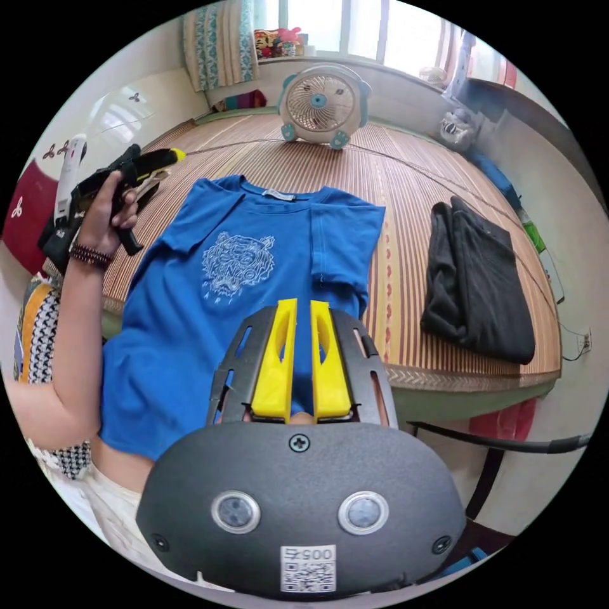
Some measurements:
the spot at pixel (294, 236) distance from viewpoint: 11.2 inches.
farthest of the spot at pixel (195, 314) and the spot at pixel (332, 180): The spot at pixel (332, 180).
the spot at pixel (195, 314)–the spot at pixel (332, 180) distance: 15.9 inches.
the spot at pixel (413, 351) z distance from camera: 8.7 inches.
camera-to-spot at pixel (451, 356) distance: 8.4 inches.
